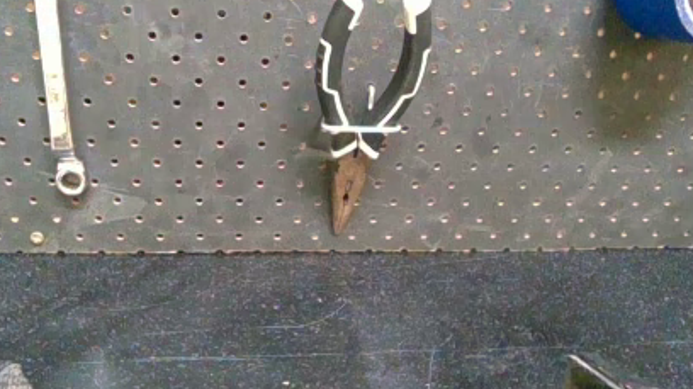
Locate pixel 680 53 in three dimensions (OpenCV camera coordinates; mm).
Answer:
(213, -91, 380)

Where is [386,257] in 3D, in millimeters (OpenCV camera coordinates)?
(27, 44, 397)

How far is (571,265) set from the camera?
0.42m

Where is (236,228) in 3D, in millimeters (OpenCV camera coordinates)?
(-74, 23, 366)

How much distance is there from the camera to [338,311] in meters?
0.34

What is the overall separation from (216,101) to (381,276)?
0.16 meters

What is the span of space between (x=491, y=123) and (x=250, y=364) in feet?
0.71

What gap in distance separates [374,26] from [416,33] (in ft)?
0.08

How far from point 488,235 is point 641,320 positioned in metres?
0.11

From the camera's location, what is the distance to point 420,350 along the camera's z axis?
32.2cm

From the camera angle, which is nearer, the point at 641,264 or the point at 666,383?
the point at 666,383

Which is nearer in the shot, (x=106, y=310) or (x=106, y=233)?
(x=106, y=310)

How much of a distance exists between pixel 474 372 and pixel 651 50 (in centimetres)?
23.5

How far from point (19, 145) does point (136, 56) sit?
92 mm

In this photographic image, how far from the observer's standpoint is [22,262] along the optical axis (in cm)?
33.3

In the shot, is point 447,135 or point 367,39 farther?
point 447,135

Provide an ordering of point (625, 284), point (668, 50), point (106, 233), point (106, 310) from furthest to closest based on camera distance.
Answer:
point (625, 284), point (668, 50), point (106, 233), point (106, 310)

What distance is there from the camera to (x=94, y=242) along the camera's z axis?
0.35m

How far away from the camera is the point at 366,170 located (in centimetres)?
34.9

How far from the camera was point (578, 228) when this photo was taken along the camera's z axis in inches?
16.85

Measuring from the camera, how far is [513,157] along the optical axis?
0.39m

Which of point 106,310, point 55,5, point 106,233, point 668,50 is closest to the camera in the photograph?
point 55,5

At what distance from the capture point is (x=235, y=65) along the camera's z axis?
1.040 ft
